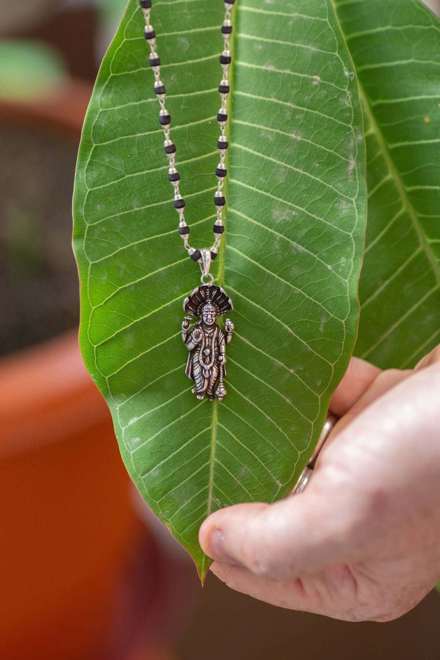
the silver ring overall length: 2.3 centimeters
